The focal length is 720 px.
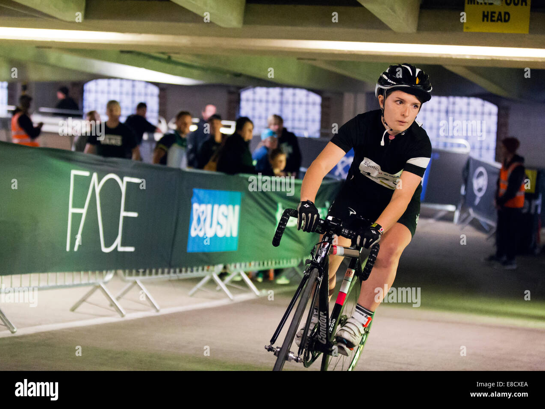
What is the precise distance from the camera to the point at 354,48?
11.0 meters

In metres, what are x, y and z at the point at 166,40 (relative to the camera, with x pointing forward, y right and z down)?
(11.31, -1.67, -2.58)

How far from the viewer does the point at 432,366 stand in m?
6.32

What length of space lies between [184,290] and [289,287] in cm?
178

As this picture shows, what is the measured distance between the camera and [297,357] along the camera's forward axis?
14.3 feet

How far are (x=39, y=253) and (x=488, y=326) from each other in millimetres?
5318

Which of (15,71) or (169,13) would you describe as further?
(15,71)

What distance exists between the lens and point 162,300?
9.42 m

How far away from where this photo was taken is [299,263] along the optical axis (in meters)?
11.8

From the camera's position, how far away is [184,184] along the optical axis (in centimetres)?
862

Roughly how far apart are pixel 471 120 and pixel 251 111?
31.6 feet

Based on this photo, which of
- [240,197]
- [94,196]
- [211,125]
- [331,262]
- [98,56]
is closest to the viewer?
[331,262]

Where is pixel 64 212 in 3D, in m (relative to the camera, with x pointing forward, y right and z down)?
(7.05, -2.04, 0.08)

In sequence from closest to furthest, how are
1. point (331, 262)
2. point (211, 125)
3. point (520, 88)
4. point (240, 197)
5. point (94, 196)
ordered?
point (331, 262) → point (94, 196) → point (240, 197) → point (211, 125) → point (520, 88)

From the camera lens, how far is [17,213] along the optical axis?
6.63 m

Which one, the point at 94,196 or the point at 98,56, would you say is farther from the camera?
the point at 98,56

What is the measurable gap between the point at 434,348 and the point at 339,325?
2617 millimetres

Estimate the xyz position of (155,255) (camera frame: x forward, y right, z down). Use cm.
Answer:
(828, -134, 59)

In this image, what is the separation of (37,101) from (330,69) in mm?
18535

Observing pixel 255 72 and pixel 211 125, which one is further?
pixel 255 72

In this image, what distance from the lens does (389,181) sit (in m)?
4.89

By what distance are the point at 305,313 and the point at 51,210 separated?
381 centimetres

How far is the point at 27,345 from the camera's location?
6317mm
